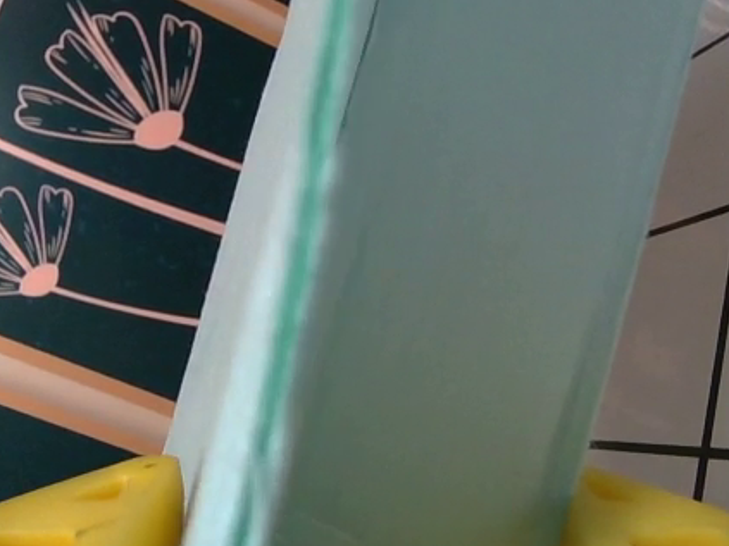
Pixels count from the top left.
Input: Say whether the spot at (571, 185) sits closer to the lens than the spot at (31, 412) does. Answer yes or no.
Output: Yes.
Input: What depth does the camera see the box located at (478, 259) at?
Output: Roughly 73 millimetres.
Input: What depth would a depth sensor at the camera report for the spot at (447, 322)?
Output: Roughly 73 millimetres.
Input: From this vantage point, how far off is the spot at (81, 300)?
Output: Roughly 498 millimetres.
Input: how far away is the spot at (698, 510) from the camera in this shot
Output: Roughly 78 millimetres.
Input: Can you tell how far the spot at (119, 202) is from the camera?
Output: Roughly 520 millimetres.
